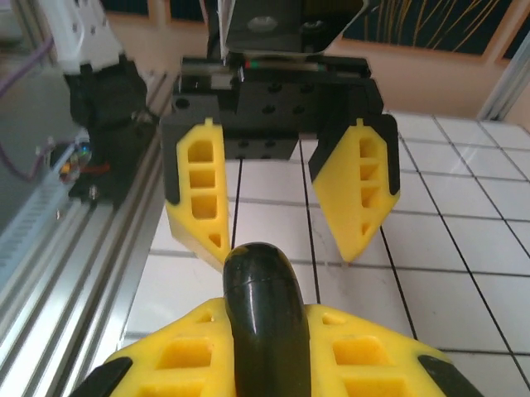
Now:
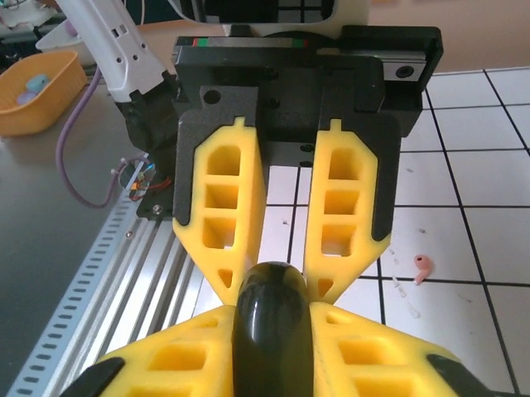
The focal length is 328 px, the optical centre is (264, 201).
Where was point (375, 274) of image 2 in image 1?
[310, 260]
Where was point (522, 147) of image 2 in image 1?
[415, 170]
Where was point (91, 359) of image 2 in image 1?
[8, 344]
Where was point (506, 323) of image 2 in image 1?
[409, 298]
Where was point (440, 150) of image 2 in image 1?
hidden
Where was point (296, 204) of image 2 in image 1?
[239, 197]
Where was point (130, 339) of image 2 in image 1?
[60, 321]
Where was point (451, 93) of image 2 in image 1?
hidden
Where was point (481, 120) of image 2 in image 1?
hidden
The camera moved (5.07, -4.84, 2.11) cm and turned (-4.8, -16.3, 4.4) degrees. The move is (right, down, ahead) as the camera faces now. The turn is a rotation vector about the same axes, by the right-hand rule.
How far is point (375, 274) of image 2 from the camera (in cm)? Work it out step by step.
In image 1: (310, 260)
Lens distortion: small
Corrected for the turn = (310, 260) rotated by (4.8, 16.3, -4.4) degrees = (415, 228)
Disparity in y = 228 - 274 = -46 px
Pixels from centre = 228 - 201 = 27 px
Depth = (focal length * move down - pixels from centre * move ahead) / disparity = (328 * (-4.84) - 27 * 2.11) / (-46) = (-1587.52 - 56.97) / (-46) = -1644.49 / (-46) = 35.7 cm
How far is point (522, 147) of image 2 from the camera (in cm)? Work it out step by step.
In image 1: (415, 170)
Lens distortion: small
Corrected for the turn = (415, 170) rotated by (4.8, 16.3, -4.4) degrees = (548, 114)
Disparity in y = 114 - 147 = -33 px
Pixels from centre = 114 - 201 = -87 px
Depth = (focal length * move down - pixels from centre * move ahead) / disparity = (328 * (-4.84) - (-87) * 2.11) / (-33) = (-1587.52 - (-183.57)) / (-33) = -1403.95 / (-33) = 42.5 cm
